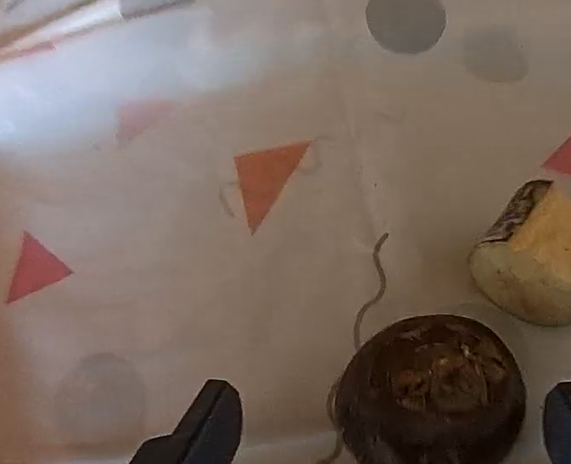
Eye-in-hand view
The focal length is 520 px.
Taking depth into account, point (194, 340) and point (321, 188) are 2 in apart.
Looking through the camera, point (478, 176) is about 6 in away.
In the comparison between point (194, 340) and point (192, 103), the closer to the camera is point (194, 340).
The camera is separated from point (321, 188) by 6 in.
